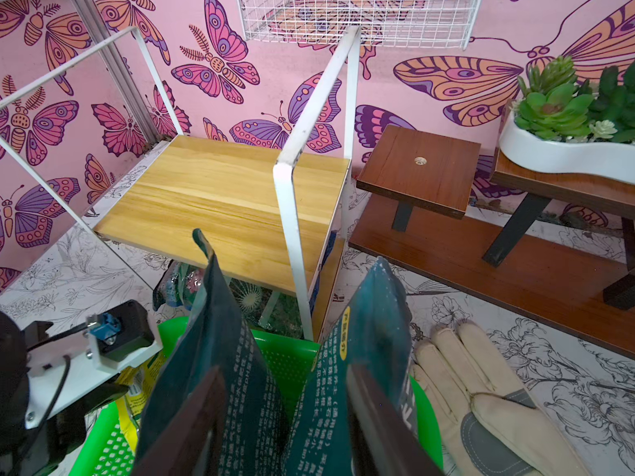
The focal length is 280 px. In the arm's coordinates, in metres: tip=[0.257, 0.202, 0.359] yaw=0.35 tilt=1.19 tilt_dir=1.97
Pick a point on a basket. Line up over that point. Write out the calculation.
Basket: pixel (106, 458)
Where the gripper would land: (306, 429)
Offset right in the image ≈ -0.238 m
Offset up in the image ≈ -0.006 m
Image right, in the arm's axes = (cos(yaw), sin(yaw)) = (cos(0.35), sin(0.35)) = (0.939, 0.343)
Image up, in the arm's axes = (-sin(yaw), cos(yaw)) = (-0.343, 0.939)
Move = offset right × image right + offset up × image up = -0.238 × (0.939, 0.343) + (-0.006) × (-0.343, 0.939) = (-0.221, -0.087) m
Target = tip + move = (0.257, 0.202) + (-0.221, -0.087) = (0.036, 0.115) m
Distance to move = √((-0.221)² + (-0.087)²) = 0.238 m
Already lined up (within 0.02 m)? 0.238 ≥ 0.02, so no
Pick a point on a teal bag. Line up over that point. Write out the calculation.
Teal bag: pixel (216, 341)
Where the gripper would land: (306, 429)
Offset right in the image ≈ -0.048 m
Offset up in the image ≈ 0.032 m
Image right, in the arm's axes = (cos(yaw), sin(yaw)) = (cos(0.35), sin(0.35)) = (0.939, 0.343)
Image up, in the arm's axes = (-sin(yaw), cos(yaw)) = (-0.343, 0.939)
Move = offset right × image right + offset up × image up = -0.048 × (0.939, 0.343) + 0.032 × (-0.343, 0.939) = (-0.056, 0.014) m
Target = tip + move = (0.257, 0.202) + (-0.056, 0.014) = (0.201, 0.216) m
Distance to move = √((-0.056)² + 0.014²) = 0.058 m
Already lined up (within 0.02 m)? 0.058 ≥ 0.02, so no
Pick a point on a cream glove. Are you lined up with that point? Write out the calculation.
Cream glove: pixel (500, 436)
Where the gripper would land: (306, 429)
Offset right in the image ≈ 0.224 m
Offset up in the image ≈ 0.022 m, ignoring height (the point only appears below the landing spot because of the viewpoint)
Image right, in the arm's axes = (cos(yaw), sin(yaw)) = (cos(0.35), sin(0.35)) = (0.939, 0.343)
Image up, in the arm's axes = (-sin(yaw), cos(yaw)) = (-0.343, 0.939)
Move = offset right × image right + offset up × image up = 0.224 × (0.939, 0.343) + 0.022 × (-0.343, 0.939) = (0.203, 0.097) m
Target = tip + move = (0.257, 0.202) + (0.203, 0.097) = (0.460, 0.299) m
Distance to move = √(0.203² + 0.097²) = 0.225 m
Lined up (within 0.02 m)? 0.225 ≥ 0.02, so no
